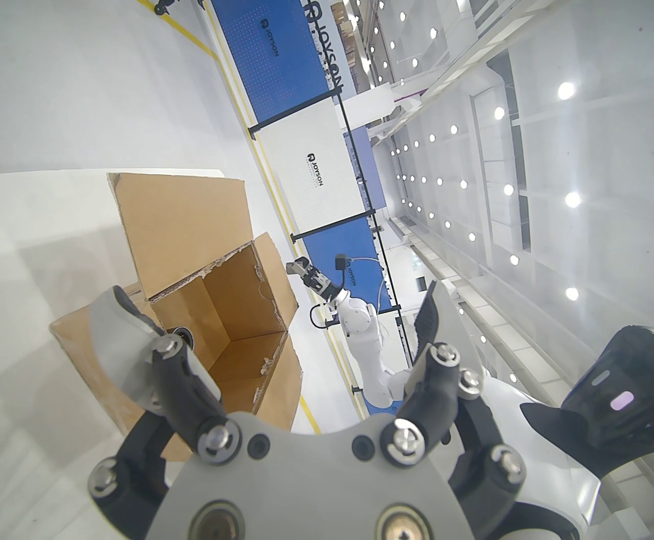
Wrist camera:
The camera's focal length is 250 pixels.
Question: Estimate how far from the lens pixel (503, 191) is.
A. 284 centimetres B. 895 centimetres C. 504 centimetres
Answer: C

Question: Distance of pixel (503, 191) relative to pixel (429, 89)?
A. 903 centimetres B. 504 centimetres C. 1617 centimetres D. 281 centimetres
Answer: D

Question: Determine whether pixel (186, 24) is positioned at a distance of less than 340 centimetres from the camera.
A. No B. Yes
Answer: B

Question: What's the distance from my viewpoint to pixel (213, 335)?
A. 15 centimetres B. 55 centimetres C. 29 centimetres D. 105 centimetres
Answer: B

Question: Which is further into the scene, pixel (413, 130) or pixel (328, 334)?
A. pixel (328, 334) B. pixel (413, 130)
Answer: B

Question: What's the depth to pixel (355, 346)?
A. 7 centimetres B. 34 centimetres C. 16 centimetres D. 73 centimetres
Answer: D

